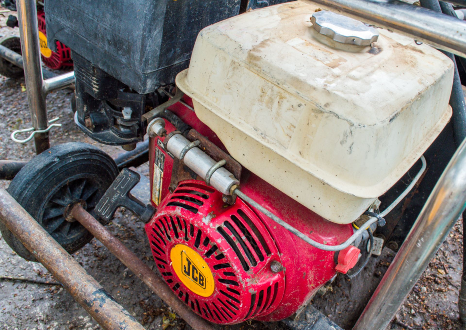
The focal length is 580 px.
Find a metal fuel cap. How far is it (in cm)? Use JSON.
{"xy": [343, 28], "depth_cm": 74.3}
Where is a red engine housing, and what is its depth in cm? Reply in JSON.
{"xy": [237, 245], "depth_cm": 77.6}
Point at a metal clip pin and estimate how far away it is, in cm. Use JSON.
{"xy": [33, 131], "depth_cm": 104.5}
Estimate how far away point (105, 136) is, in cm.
98.8
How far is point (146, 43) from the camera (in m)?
0.787
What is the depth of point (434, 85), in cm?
73.1
